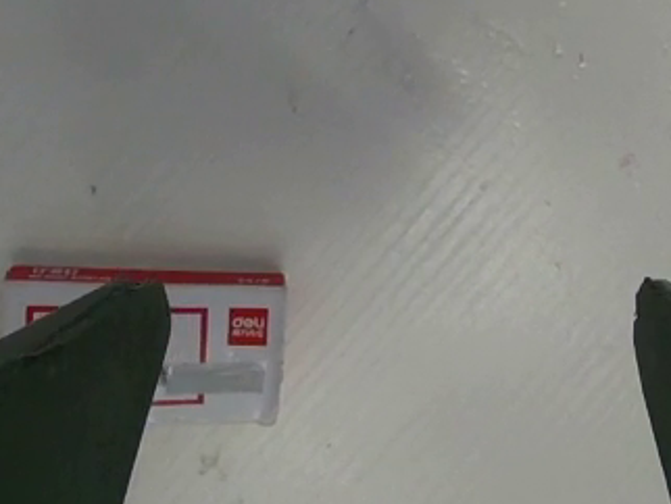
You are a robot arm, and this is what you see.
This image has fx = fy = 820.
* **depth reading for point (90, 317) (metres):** 0.12
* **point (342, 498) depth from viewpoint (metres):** 0.25
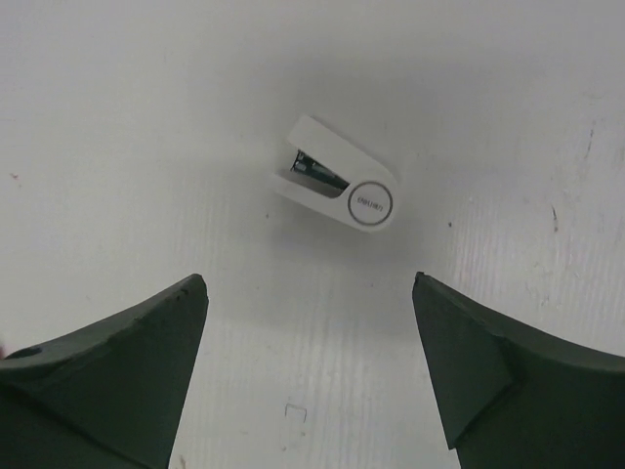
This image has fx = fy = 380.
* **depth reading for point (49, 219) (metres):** 0.24
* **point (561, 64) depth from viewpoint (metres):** 0.18
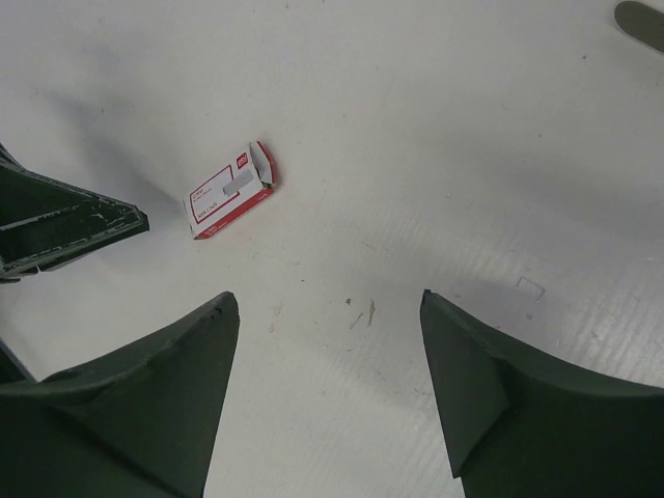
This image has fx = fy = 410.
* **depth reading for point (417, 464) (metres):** 0.22
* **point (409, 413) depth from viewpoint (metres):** 0.23
